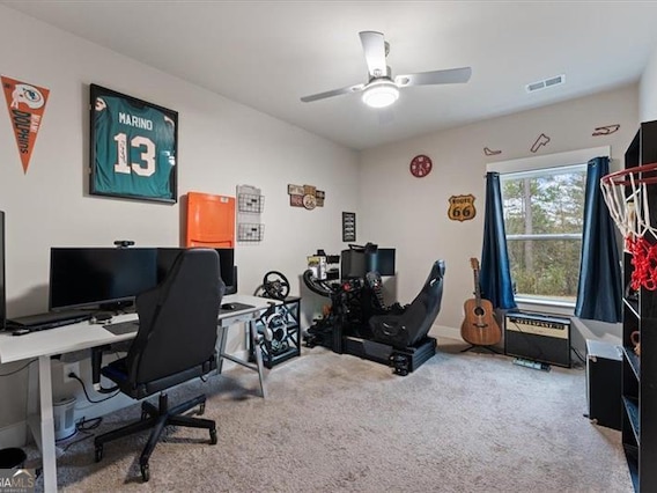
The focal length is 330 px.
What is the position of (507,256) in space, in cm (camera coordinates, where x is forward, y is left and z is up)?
(372, -204, -11)

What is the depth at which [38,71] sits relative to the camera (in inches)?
87.2

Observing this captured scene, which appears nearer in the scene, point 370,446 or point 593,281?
point 370,446

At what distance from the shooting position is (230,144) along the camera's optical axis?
11.2 feet

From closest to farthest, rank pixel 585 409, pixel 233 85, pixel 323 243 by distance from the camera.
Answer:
pixel 585 409, pixel 233 85, pixel 323 243

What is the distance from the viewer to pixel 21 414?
215cm

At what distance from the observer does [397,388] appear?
9.34 feet

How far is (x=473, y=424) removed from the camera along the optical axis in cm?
229

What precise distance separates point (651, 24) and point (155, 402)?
181 inches

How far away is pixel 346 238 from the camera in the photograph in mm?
5020

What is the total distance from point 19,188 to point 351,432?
8.79 feet

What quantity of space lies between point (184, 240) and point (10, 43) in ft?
5.50

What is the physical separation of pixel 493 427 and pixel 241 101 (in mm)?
3639

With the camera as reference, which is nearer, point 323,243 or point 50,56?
point 50,56

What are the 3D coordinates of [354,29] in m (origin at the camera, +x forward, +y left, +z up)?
(2.26, -0.18, 1.49)

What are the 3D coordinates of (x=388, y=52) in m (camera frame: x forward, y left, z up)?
(2.49, -0.45, 1.47)

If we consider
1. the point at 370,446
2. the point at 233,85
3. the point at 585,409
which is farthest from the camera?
the point at 233,85

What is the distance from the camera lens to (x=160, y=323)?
1.74m

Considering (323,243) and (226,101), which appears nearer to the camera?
(226,101)

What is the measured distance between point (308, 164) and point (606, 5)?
10.2 ft

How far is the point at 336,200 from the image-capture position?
4811 mm

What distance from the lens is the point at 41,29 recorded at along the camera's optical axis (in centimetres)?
222

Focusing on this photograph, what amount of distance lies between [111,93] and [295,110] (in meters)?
1.76
